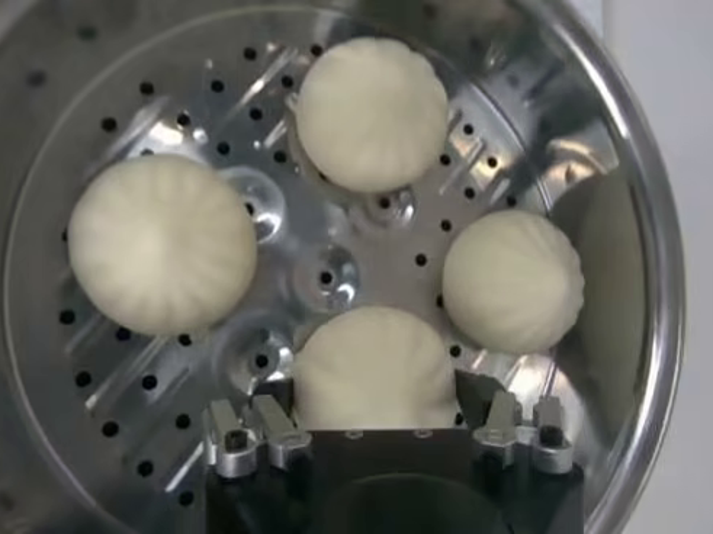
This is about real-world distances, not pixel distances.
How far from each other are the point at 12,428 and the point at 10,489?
2.4cm

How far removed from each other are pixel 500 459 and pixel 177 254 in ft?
0.439

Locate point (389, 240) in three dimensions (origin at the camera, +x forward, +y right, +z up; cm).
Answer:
(25.3, 1.7, 1.4)

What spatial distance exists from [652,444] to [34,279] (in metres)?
0.272

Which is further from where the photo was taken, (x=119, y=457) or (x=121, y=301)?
(x=119, y=457)

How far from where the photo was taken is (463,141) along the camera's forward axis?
270 mm

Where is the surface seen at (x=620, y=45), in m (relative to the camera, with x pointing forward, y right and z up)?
(0.484, 0.267, 0.224)

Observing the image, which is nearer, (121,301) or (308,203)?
(121,301)

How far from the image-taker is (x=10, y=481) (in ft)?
0.572

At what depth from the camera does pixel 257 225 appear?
0.237 m

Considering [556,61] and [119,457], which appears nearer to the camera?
[119,457]

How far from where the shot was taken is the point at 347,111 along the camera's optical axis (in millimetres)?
217

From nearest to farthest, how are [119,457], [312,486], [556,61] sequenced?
[312,486]
[119,457]
[556,61]

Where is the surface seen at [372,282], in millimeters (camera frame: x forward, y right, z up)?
(248, 8, -8)

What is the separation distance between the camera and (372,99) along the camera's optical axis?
0.707 feet

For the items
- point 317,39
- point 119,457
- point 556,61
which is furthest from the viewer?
point 317,39

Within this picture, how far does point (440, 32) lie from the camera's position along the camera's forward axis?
258 mm

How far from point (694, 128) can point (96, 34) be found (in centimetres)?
44.9

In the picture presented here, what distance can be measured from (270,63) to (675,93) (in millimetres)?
377

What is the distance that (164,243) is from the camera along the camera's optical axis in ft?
0.584

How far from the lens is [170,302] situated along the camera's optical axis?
0.185 meters

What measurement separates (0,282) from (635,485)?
0.895ft

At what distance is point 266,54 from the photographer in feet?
0.817
